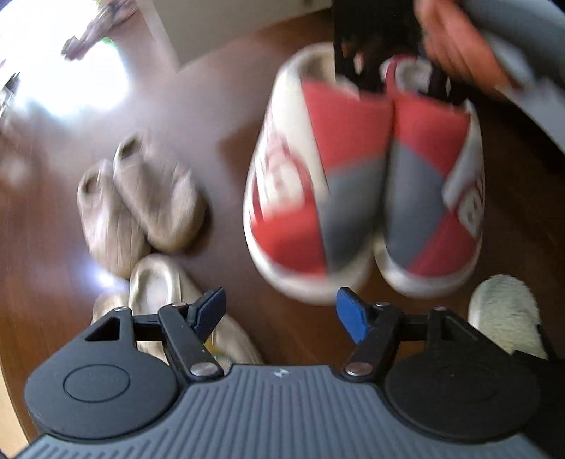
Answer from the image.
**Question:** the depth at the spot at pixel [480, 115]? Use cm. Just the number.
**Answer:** 41.7

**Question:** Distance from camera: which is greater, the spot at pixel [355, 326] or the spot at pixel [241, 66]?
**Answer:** spot at pixel [241, 66]

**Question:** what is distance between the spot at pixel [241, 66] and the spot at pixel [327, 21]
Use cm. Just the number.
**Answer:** 33.6

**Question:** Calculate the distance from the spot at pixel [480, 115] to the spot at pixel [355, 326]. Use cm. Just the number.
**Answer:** 58.4

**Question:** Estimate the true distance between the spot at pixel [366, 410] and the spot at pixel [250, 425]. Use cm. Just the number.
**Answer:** 2.5

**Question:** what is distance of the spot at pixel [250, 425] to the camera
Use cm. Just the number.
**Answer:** 4.2

